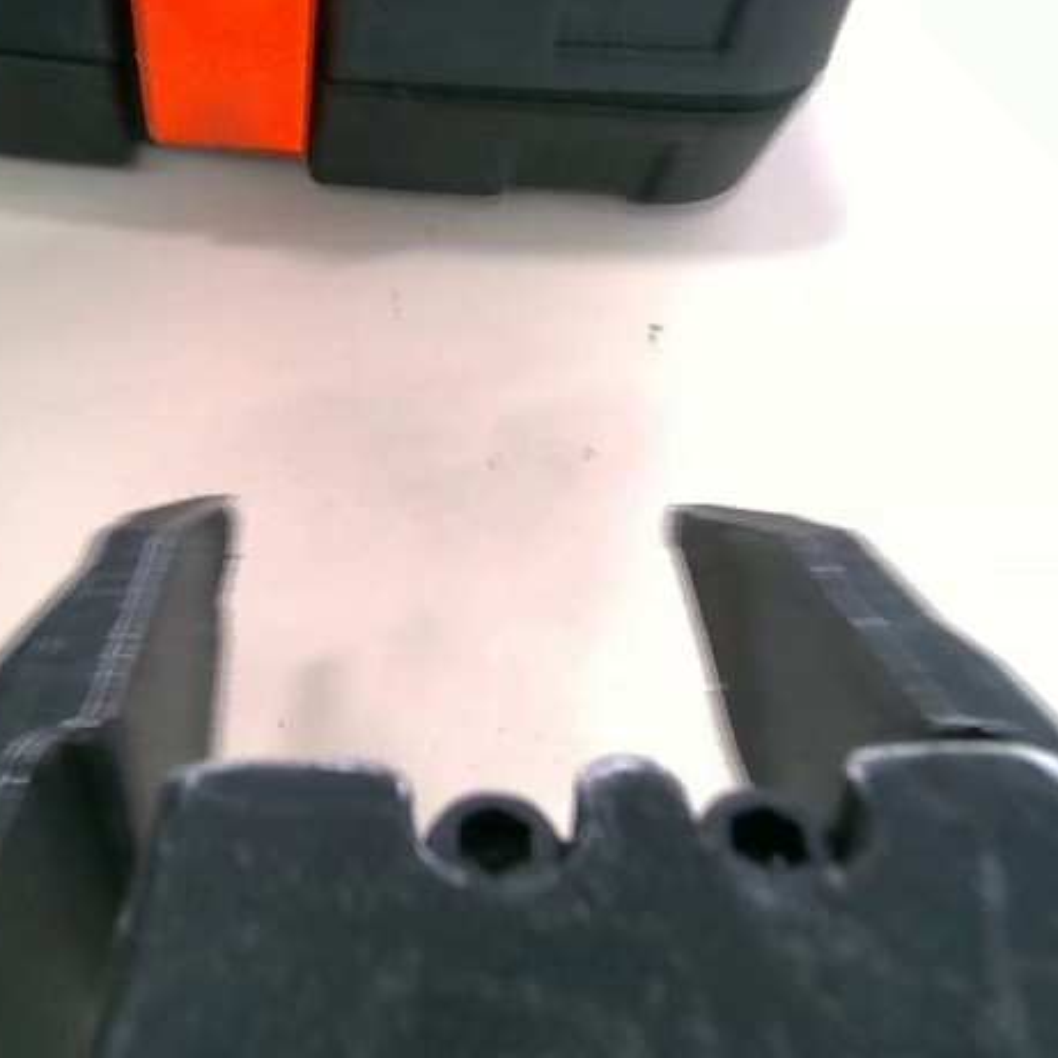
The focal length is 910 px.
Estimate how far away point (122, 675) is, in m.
0.065
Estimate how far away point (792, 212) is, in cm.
20.8
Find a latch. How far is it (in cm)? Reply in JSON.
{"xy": [219, 47], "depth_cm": 15.2}
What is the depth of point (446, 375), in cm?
16.9
